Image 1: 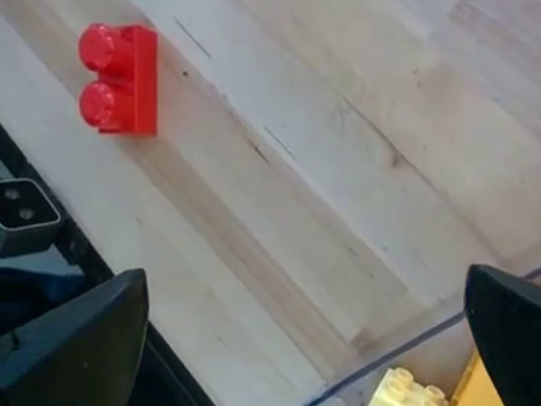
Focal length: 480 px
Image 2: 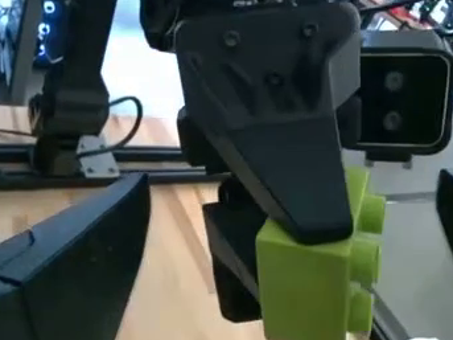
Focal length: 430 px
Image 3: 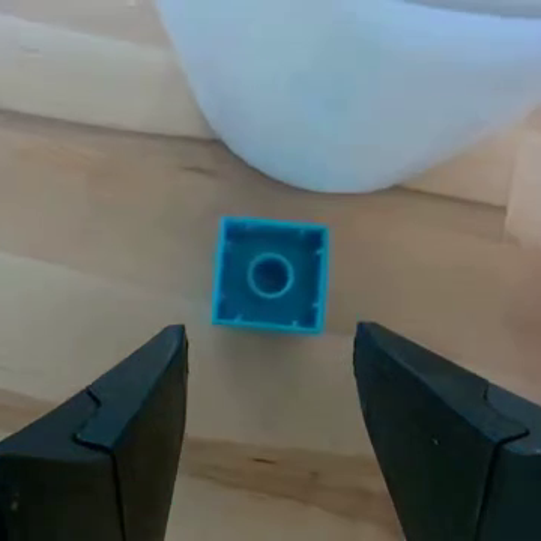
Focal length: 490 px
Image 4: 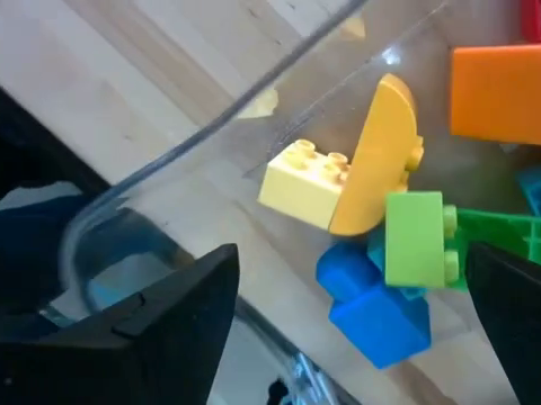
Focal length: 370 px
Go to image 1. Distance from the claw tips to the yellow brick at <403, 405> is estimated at 13cm.
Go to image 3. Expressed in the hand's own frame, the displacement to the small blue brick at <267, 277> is 0cm to the left, 0cm up and 4cm forward.
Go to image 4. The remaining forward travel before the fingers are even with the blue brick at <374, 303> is 4cm.
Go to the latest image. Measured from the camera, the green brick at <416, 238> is 12cm away.
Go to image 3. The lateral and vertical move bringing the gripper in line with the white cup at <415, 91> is 2cm to the right and 5cm up.
